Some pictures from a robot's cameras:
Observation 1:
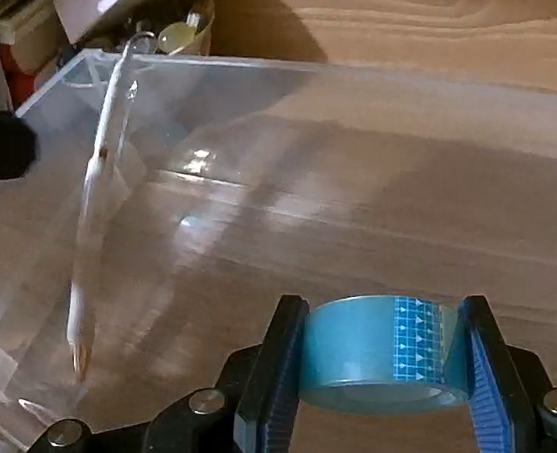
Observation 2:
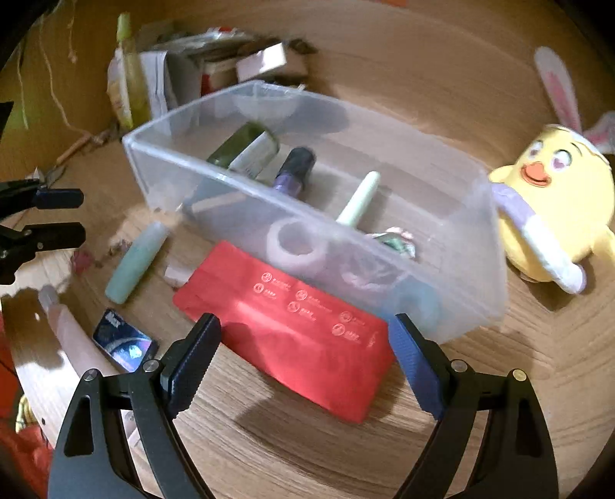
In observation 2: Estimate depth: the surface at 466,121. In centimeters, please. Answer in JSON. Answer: {"value_cm": 22.0}
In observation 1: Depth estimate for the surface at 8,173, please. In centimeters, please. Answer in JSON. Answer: {"value_cm": 13.8}
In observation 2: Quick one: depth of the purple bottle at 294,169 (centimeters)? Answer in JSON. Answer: {"value_cm": 19.0}
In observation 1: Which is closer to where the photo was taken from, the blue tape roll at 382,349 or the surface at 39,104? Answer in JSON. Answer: {"value": "blue tape roll at 382,349"}
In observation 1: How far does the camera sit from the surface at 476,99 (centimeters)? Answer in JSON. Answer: {"value_cm": 15.4}
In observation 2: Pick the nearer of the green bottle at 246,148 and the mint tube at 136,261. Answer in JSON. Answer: {"value": "mint tube"}
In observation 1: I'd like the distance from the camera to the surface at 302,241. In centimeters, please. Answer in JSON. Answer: {"value_cm": 21.9}
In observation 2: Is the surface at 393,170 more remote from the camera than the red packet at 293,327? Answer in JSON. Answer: {"value": true}
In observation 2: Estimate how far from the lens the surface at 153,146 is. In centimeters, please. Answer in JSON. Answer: {"value_cm": 11.9}
